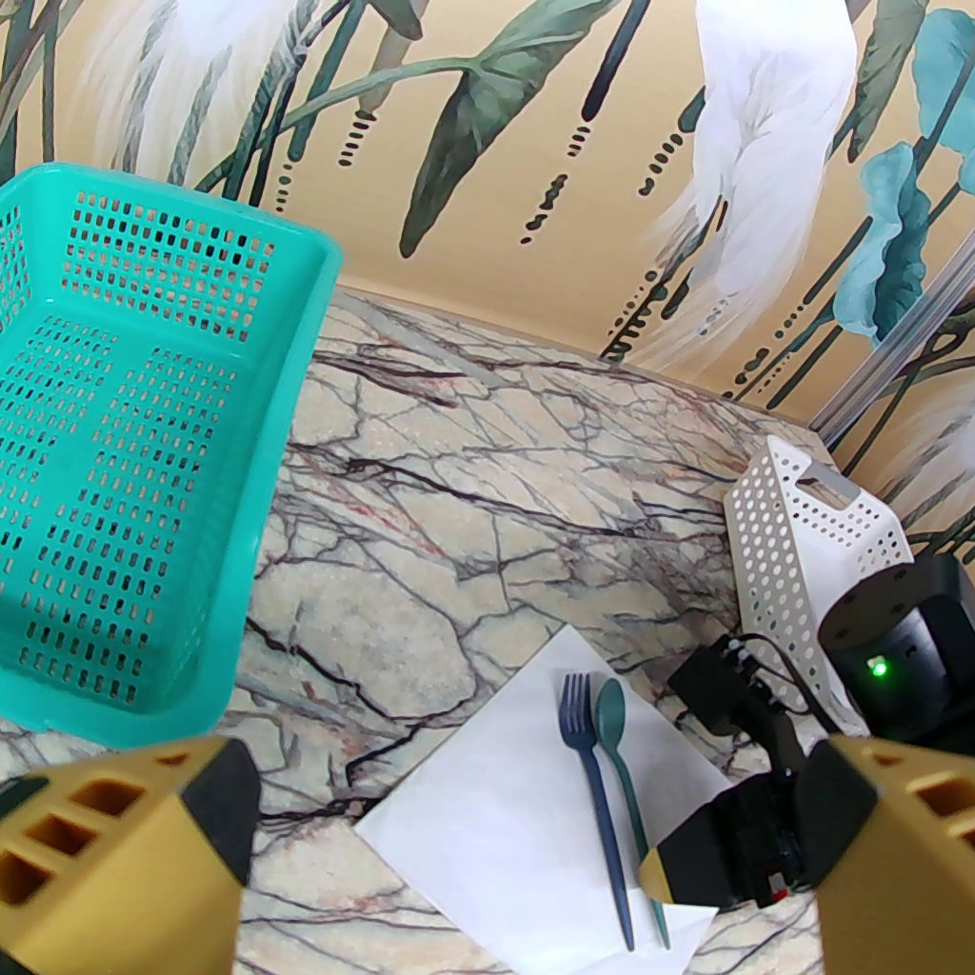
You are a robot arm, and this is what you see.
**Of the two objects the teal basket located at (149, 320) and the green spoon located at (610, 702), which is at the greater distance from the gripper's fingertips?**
teal basket

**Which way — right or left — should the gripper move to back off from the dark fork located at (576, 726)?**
left

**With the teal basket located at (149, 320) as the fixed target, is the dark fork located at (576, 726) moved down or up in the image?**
up

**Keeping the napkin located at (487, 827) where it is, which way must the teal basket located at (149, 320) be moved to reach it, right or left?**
right

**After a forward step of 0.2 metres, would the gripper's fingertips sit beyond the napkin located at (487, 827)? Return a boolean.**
true

